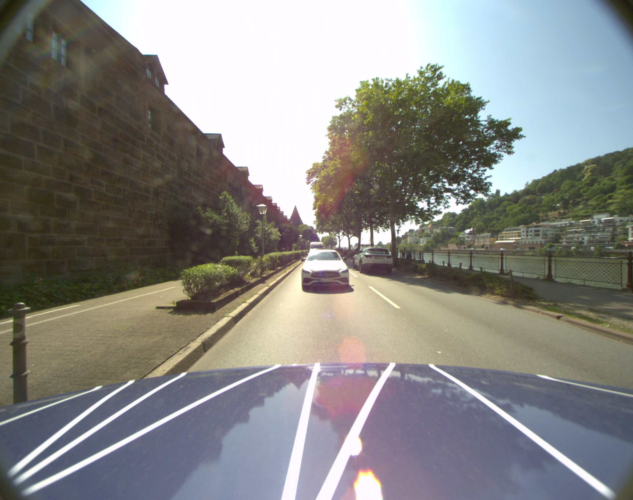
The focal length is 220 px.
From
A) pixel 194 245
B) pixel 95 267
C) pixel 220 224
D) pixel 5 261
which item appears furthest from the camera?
pixel 220 224

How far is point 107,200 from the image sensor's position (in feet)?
26.7

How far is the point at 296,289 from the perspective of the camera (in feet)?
28.9

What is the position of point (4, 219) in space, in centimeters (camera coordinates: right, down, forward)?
(-769, -80, 546)

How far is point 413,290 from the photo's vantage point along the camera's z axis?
8951mm

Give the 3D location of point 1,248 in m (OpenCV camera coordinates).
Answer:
(-7.70, -0.10, 5.41)

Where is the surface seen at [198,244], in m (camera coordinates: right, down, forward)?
(-6.59, -0.41, 12.27)

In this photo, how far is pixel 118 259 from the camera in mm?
8616

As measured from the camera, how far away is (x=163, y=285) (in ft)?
29.0

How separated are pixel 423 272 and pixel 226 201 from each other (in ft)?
44.7

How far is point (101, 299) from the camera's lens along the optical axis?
6343 mm

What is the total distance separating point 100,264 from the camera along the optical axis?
788 cm

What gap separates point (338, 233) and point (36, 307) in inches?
2866

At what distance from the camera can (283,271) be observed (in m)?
13.7

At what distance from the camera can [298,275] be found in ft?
43.7

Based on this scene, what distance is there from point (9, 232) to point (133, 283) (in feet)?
9.53

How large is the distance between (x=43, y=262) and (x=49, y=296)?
1.66m

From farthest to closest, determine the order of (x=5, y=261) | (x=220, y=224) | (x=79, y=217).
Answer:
(x=220, y=224), (x=79, y=217), (x=5, y=261)

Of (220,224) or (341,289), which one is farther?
(220,224)

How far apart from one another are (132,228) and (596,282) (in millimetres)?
17939

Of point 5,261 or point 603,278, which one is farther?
point 603,278

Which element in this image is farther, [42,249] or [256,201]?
[256,201]

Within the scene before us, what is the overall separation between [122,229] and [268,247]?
66.7 feet
